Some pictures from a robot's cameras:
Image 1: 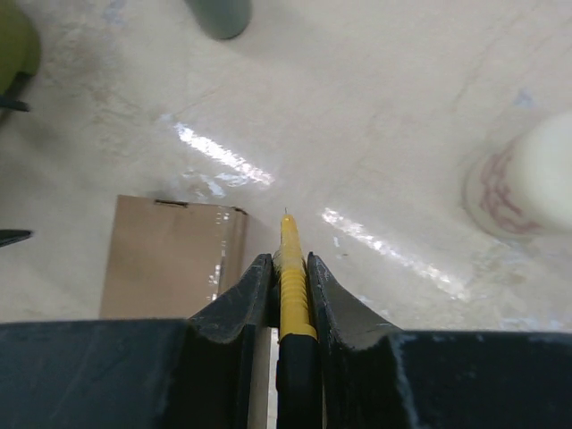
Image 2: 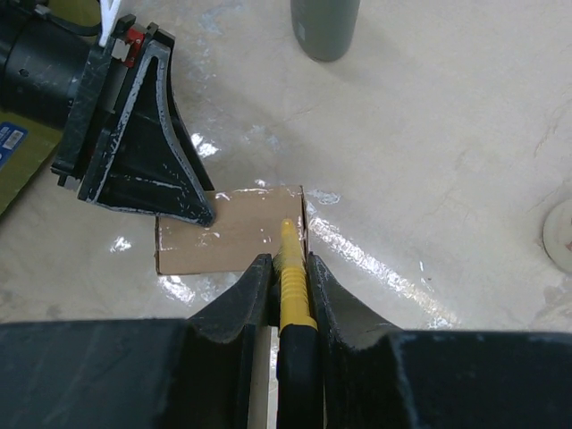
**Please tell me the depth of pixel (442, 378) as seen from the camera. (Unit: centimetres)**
3.1 centimeters

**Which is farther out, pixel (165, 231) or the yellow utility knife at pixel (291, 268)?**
pixel (165, 231)

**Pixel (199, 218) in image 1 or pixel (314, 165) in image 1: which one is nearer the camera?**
pixel (199, 218) in image 1

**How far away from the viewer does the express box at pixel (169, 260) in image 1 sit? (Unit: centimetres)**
28.7 centimeters

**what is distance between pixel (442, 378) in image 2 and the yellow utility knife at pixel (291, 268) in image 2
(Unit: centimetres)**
9.5 centimeters

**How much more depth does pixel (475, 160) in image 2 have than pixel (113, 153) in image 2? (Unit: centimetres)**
16.0 centimeters

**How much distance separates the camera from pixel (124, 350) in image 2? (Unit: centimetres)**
3.3 centimeters

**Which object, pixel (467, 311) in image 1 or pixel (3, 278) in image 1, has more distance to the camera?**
pixel (3, 278) in image 1

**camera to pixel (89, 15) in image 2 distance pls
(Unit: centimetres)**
30.5 centimeters

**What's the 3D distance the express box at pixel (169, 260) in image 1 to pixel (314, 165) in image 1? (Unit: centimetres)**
15.8 centimeters

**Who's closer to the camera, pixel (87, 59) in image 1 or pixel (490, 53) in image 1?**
pixel (490, 53) in image 1

